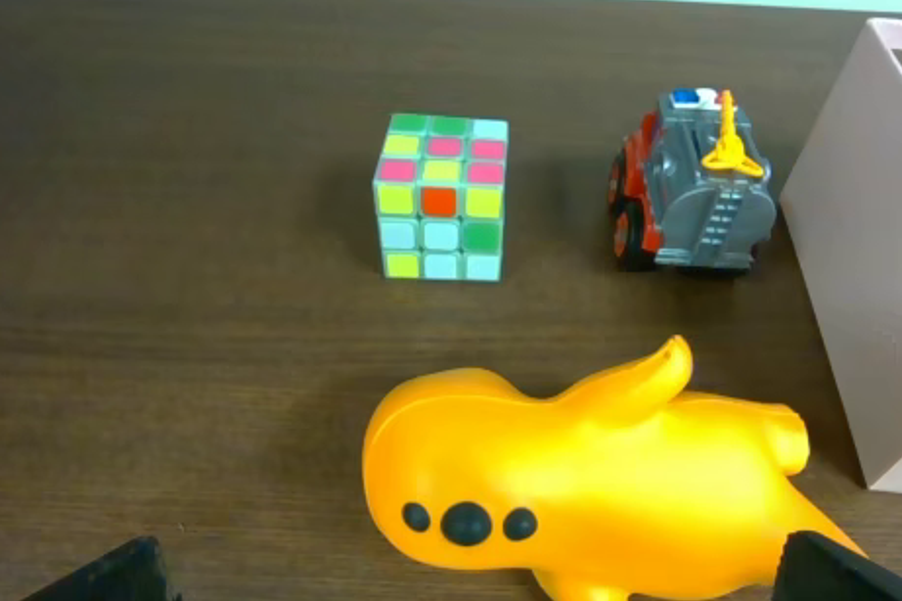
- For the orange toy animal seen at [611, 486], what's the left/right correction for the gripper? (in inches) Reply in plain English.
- The lateral move that lines the hand up with the orange toy animal seen at [611, 486] is 1.4 in right.
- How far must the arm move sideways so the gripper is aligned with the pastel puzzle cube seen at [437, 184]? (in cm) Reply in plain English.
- The left/right gap between the gripper fingers and the pastel puzzle cube seen at [437, 184] measures 1.9 cm left.
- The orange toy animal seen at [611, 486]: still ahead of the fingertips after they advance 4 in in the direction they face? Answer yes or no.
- no
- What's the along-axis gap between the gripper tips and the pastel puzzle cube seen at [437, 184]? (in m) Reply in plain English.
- Looking down the gripper's axis, the fingertips are behind the pastel puzzle cube seen at [437, 184] by 0.193 m.
